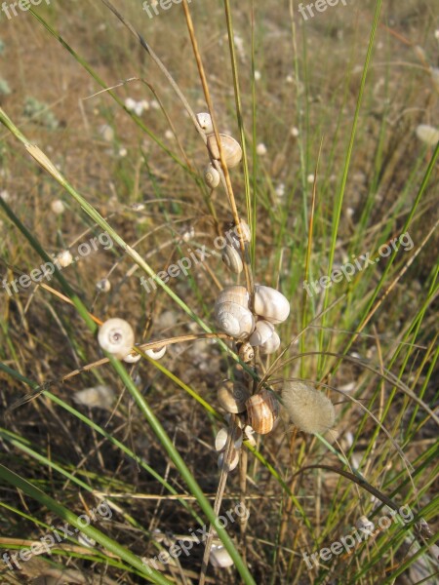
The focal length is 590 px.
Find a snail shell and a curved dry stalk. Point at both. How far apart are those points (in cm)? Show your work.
Snail shell: at (234, 312), depth ~ 19.4 cm
Curved dry stalk: at (105, 361), depth ~ 19.8 cm
Offset in the image plane ~ 4.6 cm
Depth offset = 19.8 - 19.4 = 0.4 cm
Straight-line distance = sqrt(offset in the image plane**2 + depth offset**2) = sqrt(4.6**2 + 0.4**2) = 4.6 cm
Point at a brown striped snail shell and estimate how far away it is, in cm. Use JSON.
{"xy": [262, 411], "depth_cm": 19.4}
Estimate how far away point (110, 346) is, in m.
0.155
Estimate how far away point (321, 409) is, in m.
0.195
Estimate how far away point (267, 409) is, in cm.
19.6
